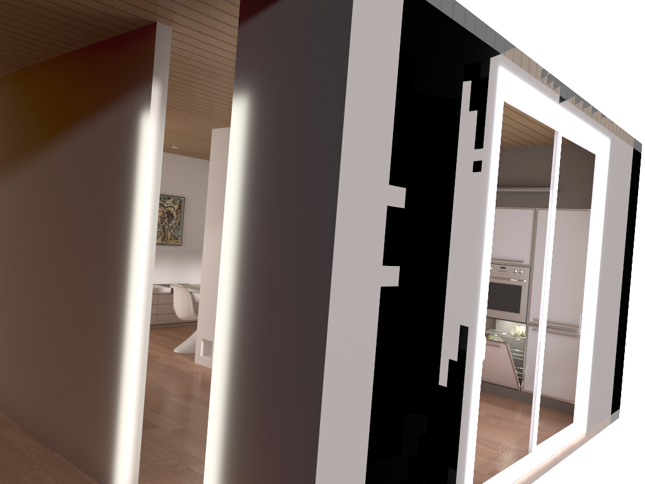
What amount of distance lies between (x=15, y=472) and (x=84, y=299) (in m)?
1.10

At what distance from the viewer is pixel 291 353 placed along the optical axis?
233 cm

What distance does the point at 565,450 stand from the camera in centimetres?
460

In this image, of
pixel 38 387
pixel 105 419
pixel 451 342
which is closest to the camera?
pixel 451 342

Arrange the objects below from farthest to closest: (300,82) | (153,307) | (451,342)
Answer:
(153,307)
(451,342)
(300,82)

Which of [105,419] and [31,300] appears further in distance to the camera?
[31,300]

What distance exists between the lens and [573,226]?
5639mm

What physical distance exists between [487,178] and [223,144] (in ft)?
12.4

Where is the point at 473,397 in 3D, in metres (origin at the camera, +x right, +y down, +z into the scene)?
(0.88, 0.91, 3.24)

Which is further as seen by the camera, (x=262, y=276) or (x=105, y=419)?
(x=105, y=419)

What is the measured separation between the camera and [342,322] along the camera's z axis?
228cm

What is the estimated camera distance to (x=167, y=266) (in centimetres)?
903

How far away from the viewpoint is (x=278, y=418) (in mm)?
2370

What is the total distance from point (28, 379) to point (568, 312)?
192 inches

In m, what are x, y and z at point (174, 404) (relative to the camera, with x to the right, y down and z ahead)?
(-1.30, 1.43, 4.91)

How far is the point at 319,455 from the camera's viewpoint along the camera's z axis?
2227 mm

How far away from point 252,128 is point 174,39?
1.26 m

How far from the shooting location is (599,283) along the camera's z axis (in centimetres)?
502

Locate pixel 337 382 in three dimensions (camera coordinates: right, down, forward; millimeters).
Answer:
(63, 575, 2283)

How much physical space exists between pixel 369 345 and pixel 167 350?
512 centimetres

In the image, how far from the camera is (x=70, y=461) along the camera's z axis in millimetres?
3577

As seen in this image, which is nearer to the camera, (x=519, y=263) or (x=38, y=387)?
(x=38, y=387)

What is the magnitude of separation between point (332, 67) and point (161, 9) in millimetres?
1248
